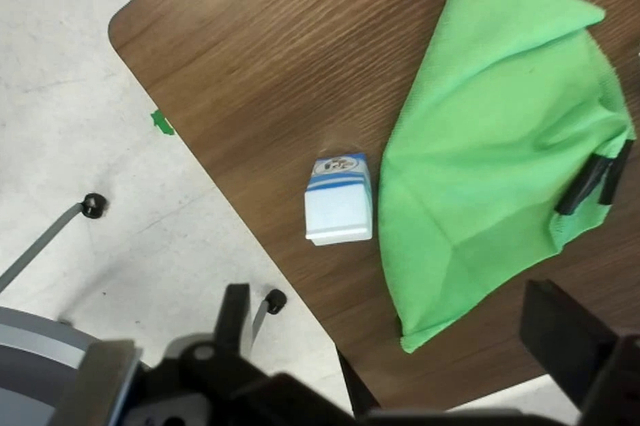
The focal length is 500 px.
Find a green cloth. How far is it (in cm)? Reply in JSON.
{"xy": [502, 144], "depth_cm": 35.5}
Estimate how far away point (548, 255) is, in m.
0.38
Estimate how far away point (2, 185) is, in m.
1.22
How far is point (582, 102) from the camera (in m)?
0.33
